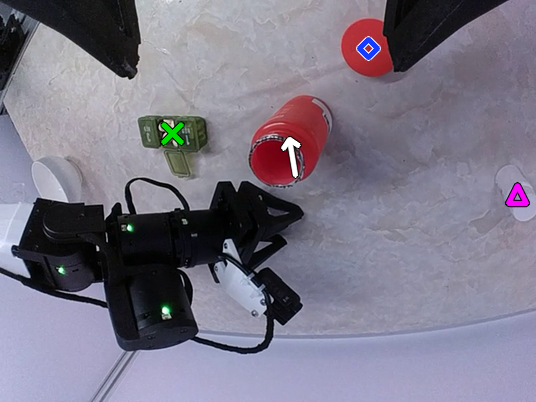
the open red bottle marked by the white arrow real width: 5 centimetres.
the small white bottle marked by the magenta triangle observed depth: 20 centimetres.
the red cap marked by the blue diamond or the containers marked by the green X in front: The red cap.
